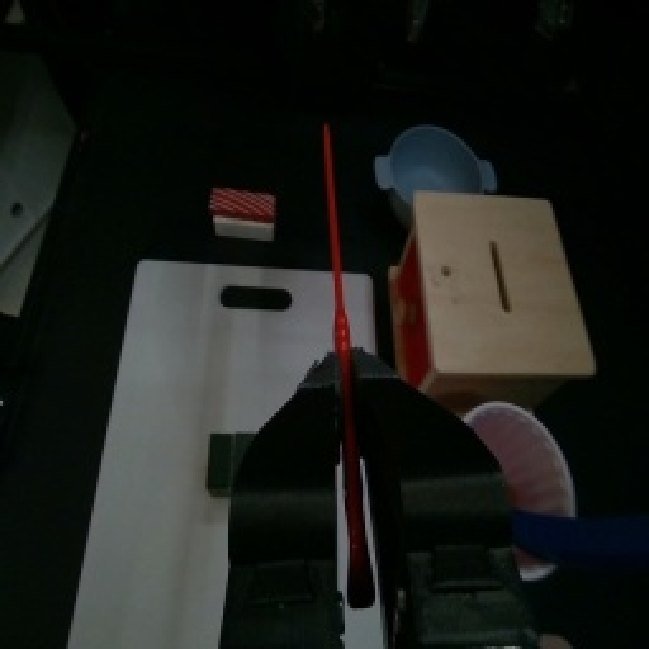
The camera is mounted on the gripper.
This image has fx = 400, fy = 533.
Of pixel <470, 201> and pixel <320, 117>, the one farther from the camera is pixel <320, 117>.
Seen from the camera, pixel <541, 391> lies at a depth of 35.9 centimetres.
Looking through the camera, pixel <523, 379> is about 33.7 centimetres away.
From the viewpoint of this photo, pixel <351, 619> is 33.9 centimetres away.
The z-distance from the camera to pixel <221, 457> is 36.6 centimetres.
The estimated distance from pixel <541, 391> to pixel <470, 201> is 15.5 centimetres.
